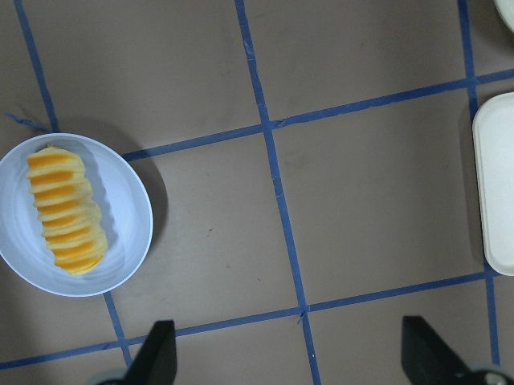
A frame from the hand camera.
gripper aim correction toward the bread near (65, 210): 23.0 centimeters left, 0.8 centimeters up
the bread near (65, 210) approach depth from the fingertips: 26.2 centimeters
